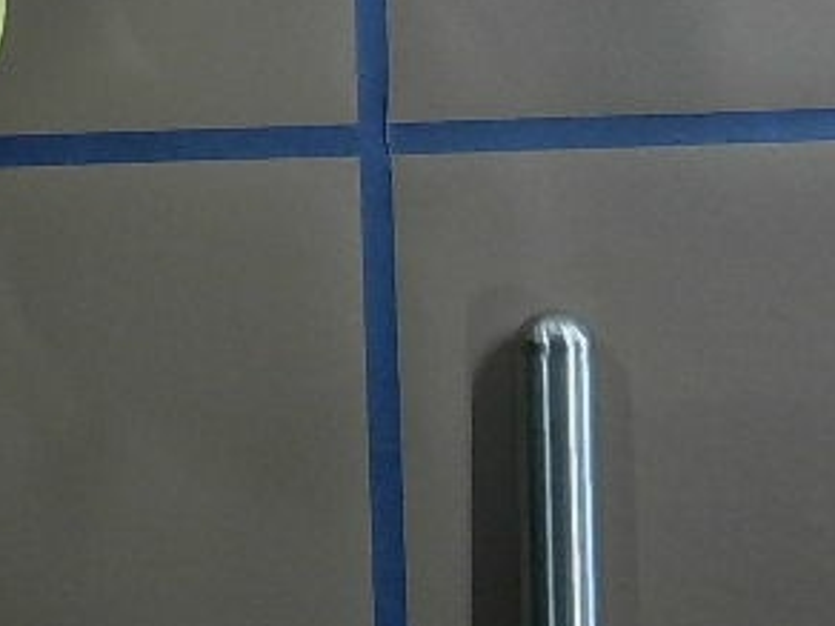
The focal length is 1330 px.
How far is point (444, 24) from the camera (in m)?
0.41
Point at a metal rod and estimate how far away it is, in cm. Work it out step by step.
Position in the image: (556, 375)
Edges: (528, 561), (597, 559)
Span in pixels = √((597 - 528)² + (561 - 559)²) = 69 px
Actual span ≈ 1.9 cm
Depth = focal length × actual span / span in pixels = 1330 × 1.9 / 69 = 36.6 cm
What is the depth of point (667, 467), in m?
0.40
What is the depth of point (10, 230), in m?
0.41
